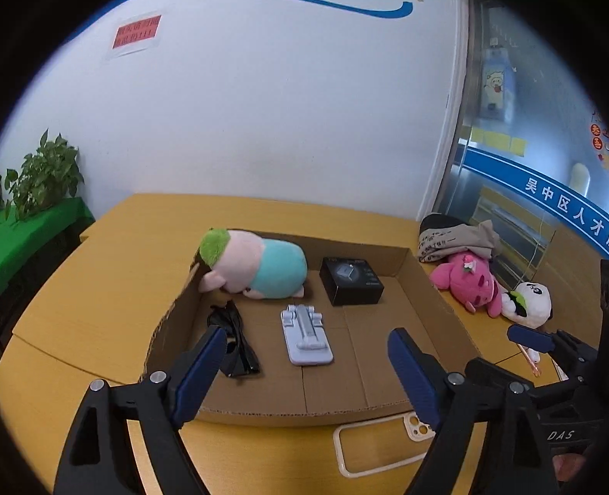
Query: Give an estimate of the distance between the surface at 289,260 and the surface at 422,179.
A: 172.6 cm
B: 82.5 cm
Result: B
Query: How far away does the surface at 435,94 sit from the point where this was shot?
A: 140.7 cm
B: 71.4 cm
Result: B
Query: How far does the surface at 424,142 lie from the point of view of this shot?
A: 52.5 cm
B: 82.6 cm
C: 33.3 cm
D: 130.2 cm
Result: B
